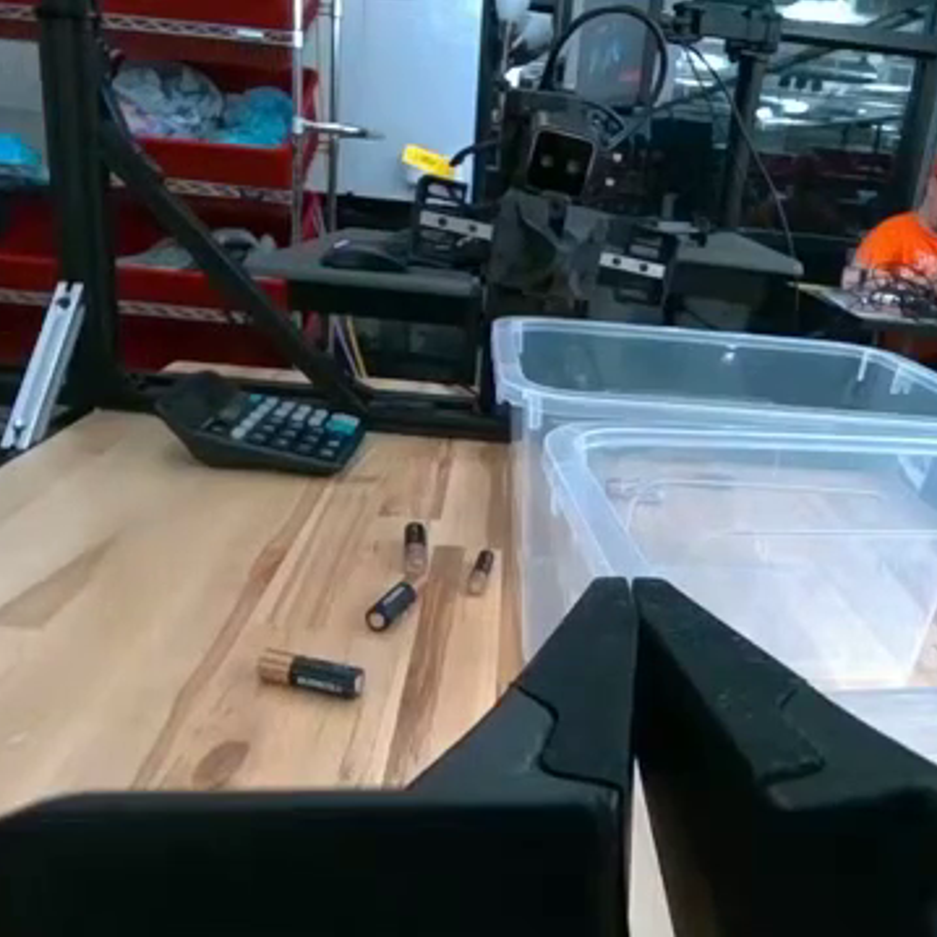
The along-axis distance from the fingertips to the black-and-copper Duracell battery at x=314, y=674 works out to 10 inches.
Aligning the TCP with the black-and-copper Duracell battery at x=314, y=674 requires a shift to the left.
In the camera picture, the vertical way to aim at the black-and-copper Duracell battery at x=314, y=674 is down.
